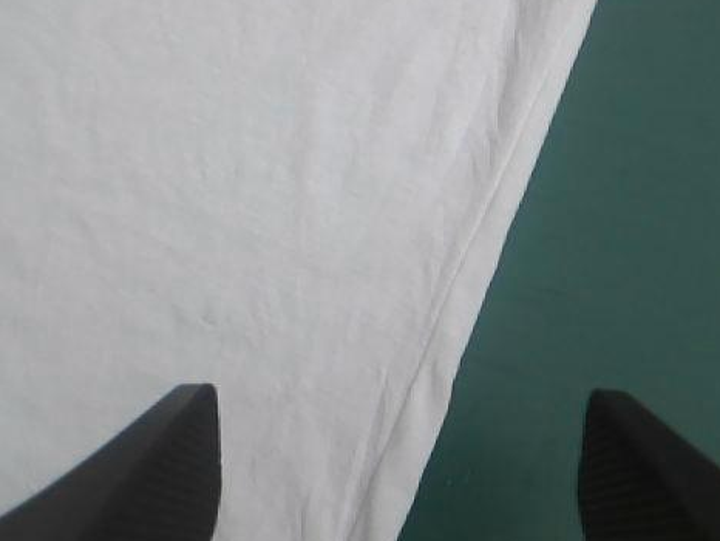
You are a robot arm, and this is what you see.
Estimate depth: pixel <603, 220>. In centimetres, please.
About 28.8 cm from the camera.
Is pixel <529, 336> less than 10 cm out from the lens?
Nope
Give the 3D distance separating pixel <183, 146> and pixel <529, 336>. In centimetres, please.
I'd say 15.1 cm.
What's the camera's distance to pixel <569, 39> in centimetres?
About 30.2 cm.
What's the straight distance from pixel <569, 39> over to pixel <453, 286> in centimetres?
Roughly 11.3 cm.
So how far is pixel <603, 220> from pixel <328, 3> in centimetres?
Best guess: 14.1 cm.
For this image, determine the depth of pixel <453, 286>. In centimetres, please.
Maybe 27.9 cm.
